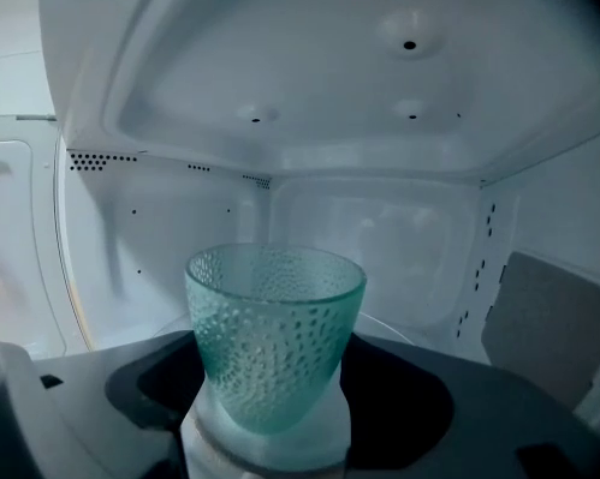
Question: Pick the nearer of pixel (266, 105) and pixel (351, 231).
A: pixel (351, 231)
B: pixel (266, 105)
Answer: B

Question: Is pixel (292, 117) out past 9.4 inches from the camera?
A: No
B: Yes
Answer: A

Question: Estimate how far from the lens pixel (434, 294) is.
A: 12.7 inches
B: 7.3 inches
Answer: B

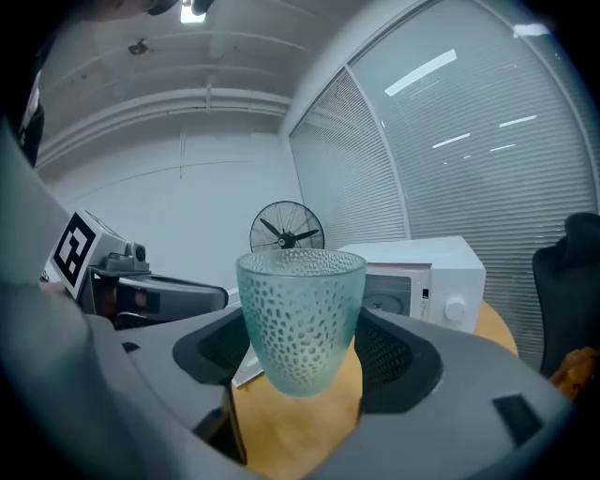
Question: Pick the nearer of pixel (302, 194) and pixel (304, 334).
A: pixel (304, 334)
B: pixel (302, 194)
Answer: A

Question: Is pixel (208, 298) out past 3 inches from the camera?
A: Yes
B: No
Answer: A

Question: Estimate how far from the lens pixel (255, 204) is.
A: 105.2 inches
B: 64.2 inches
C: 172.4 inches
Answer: B

